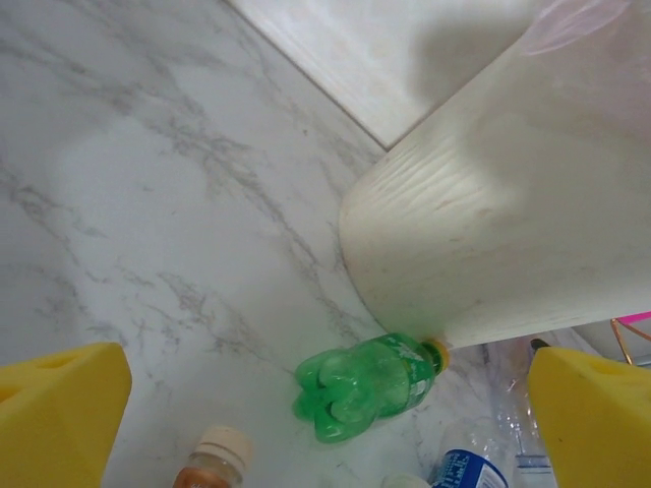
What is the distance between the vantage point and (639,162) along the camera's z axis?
216 mm

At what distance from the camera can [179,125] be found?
335 mm

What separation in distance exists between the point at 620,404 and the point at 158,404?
0.782ft

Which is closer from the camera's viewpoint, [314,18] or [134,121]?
[134,121]

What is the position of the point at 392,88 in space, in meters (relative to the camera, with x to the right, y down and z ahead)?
(0.084, -0.190, 0.491)

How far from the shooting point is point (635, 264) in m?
0.246

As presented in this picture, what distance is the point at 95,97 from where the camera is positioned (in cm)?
29.5

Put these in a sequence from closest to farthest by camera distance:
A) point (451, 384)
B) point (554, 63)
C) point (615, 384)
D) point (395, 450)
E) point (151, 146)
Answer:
point (615, 384) → point (554, 63) → point (151, 146) → point (395, 450) → point (451, 384)

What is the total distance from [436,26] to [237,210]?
11.72 inches

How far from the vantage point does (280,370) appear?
0.988 feet

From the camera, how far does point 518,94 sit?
26.4cm

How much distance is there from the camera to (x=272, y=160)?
1.284 ft

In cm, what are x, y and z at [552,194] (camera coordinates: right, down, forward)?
(14.6, -3.0, 25.2)

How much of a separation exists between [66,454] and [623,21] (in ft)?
0.973

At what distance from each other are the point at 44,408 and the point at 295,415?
24.6 cm

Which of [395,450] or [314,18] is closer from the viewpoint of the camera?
[395,450]

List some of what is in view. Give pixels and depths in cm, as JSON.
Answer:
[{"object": "bin", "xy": [488, 234], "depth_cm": 28.7}, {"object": "green bottle", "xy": [368, 386], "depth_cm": 27.4}]

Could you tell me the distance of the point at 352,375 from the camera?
0.893ft
